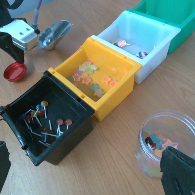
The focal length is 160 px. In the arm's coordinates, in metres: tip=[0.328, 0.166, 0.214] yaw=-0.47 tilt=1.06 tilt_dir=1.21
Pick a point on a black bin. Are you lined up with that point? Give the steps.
Black bin: at (45, 116)
Spot straight below the gripper: (108, 187)
Error right in the picture ≈ -0.129 m
Error up in the picture ≈ 0.139 m
Picture right, in the arm's axes = (cos(yaw), sin(yaw)) = (cos(-0.47), sin(-0.47)) = (0.892, -0.453)
Picture up, in the arm's axes = (-sin(yaw), cos(yaw)) = (0.453, 0.892)
Move = error right * picture right + error up * picture up = -0.129 * (0.892, -0.453) + 0.139 * (0.453, 0.892) = (-0.052, 0.182) m
New position = tip + move = (0.328, 0.166) + (-0.052, 0.182) = (0.276, 0.348) m
Length of the move = sqrt((-0.052)^2 + 0.182^2) = 0.189 m
Lined up (within 0.02 m)? 0.189 >= 0.02, so no
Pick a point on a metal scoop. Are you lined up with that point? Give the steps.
Metal scoop: at (53, 30)
Spot straight below the gripper: (108, 187)
Error right in the picture ≈ -0.130 m
Error up in the picture ≈ 0.399 m
Picture right, in the arm's axes = (cos(yaw), sin(yaw)) = (cos(-0.47), sin(-0.47)) = (0.892, -0.453)
Picture up, in the arm's axes = (-sin(yaw), cos(yaw)) = (0.453, 0.892)
Move = error right * picture right + error up * picture up = -0.130 * (0.892, -0.453) + 0.399 * (0.453, 0.892) = (0.065, 0.415) m
New position = tip + move = (0.328, 0.166) + (0.065, 0.415) = (0.393, 0.581) m
Length of the move = sqrt(0.065^2 + 0.415^2) = 0.420 m
Lined up (within 0.02 m)? 0.420 >= 0.02, so no
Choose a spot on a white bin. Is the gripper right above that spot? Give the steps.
White bin: at (132, 48)
Spot straight below the gripper: (108, 187)
Error right in the picture ≈ 0.084 m
Error up in the picture ≈ 0.313 m
Picture right, in the arm's axes = (cos(yaw), sin(yaw)) = (cos(-0.47), sin(-0.47)) = (0.892, -0.453)
Picture up, in the arm's axes = (-sin(yaw), cos(yaw)) = (0.453, 0.892)
Move = error right * picture right + error up * picture up = 0.084 * (0.892, -0.453) + 0.313 * (0.453, 0.892) = (0.217, 0.241) m
New position = tip + move = (0.328, 0.166) + (0.217, 0.241) = (0.545, 0.407) m
Length of the move = sqrt(0.217^2 + 0.241^2) = 0.324 m
Lined up (within 0.02 m)? 0.324 >= 0.02, so no
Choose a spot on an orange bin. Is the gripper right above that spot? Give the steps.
Orange bin: at (90, 77)
Spot straight below the gripper: (108, 187)
Error right in the picture ≈ -0.028 m
Error up in the picture ≈ 0.235 m
Picture right, in the arm's axes = (cos(yaw), sin(yaw)) = (cos(-0.47), sin(-0.47)) = (0.892, -0.453)
Picture up, in the arm's axes = (-sin(yaw), cos(yaw)) = (0.453, 0.892)
Move = error right * picture right + error up * picture up = -0.028 * (0.892, -0.453) + 0.235 * (0.453, 0.892) = (0.081, 0.222) m
New position = tip + move = (0.328, 0.166) + (0.081, 0.222) = (0.409, 0.388) m
Length of the move = sqrt(0.081^2 + 0.222^2) = 0.236 m
Lined up (within 0.02 m)? 0.236 >= 0.02, so no
